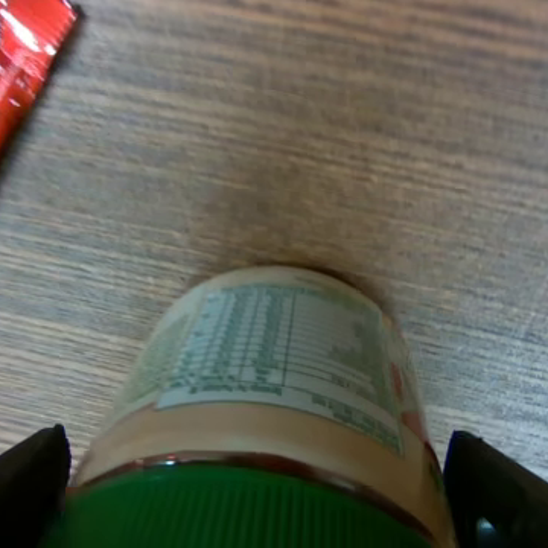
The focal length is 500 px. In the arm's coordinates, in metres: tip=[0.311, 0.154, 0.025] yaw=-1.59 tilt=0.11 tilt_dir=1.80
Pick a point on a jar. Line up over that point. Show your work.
Jar: at (268, 366)
Spot straight below the gripper: (271, 345)
Offset right in the picture: about 0.003 m
Offset up in the picture: about 0.025 m (measured in the arm's xy plane; from this camera angle, the point appears below the landing spot)
Picture right, in the arm's axes = (cos(yaw), sin(yaw)) = (cos(-1.59), sin(-1.59)) = (-0.019, -1.000)
Picture up, in the arm's axes = (-sin(yaw), cos(yaw)) = (1.000, -0.019)
Move = offset right * picture right + offset up * picture up = 0.003 * (-0.019, -1.000) + 0.025 * (1.000, -0.019) = (0.025, -0.003) m
Target = tip + move = (0.311, 0.154) + (0.025, -0.003) = (0.336, 0.151) m
Length of the move = sqrt(0.025^2 + (-0.003)^2) = 0.025 m
Lined up before the move (within 0.02 m)? 0.025 >= 0.02, so no
